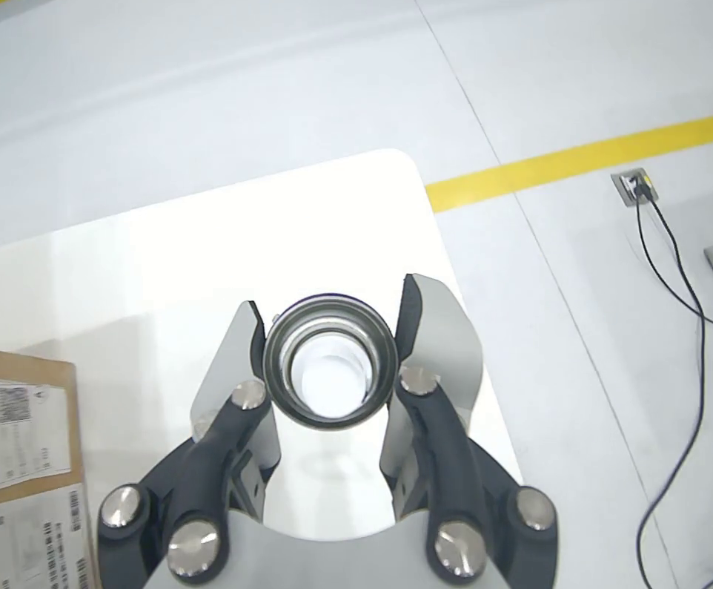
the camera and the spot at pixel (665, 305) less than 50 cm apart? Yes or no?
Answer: no
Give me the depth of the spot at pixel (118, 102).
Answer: about 118.4 cm
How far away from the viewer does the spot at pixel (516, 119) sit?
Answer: about 114.8 cm
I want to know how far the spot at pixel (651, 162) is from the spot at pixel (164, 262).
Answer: about 139.9 cm
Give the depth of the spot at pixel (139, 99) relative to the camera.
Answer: about 118.8 cm
